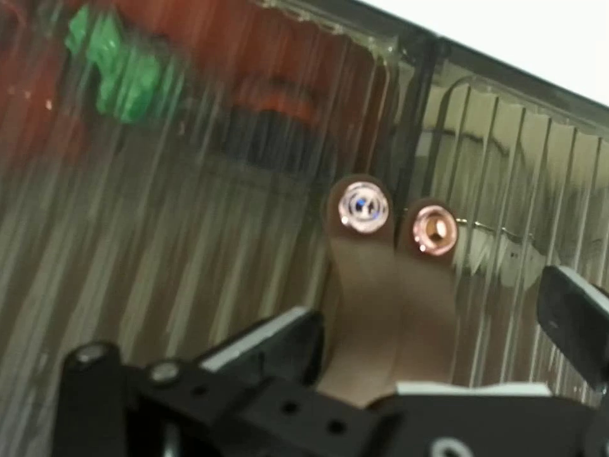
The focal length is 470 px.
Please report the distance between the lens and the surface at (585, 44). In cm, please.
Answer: 16.9 cm
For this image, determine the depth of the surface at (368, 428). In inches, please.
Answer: 3.1 in
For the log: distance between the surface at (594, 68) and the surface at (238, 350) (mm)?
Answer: 164 mm
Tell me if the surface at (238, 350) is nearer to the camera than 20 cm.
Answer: yes
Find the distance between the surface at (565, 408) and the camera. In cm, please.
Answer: 9.0 cm
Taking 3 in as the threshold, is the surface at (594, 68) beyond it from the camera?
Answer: yes
